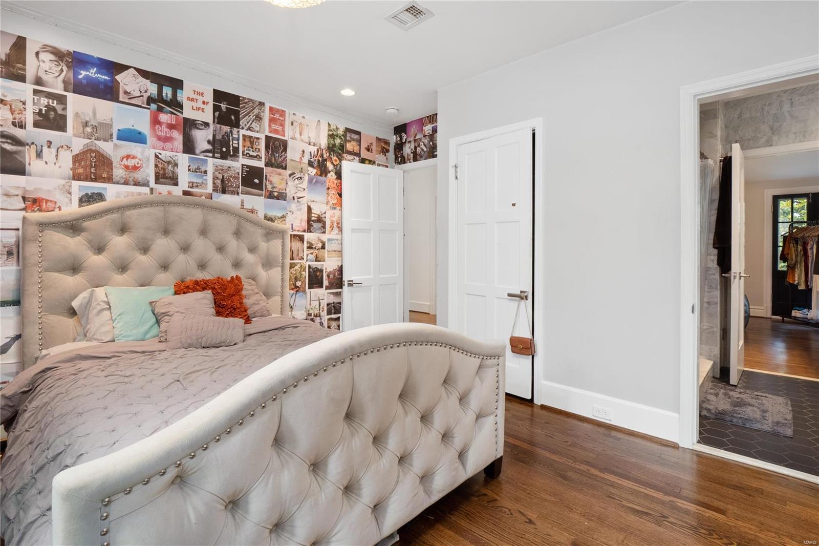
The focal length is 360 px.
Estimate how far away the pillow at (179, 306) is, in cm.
229.3
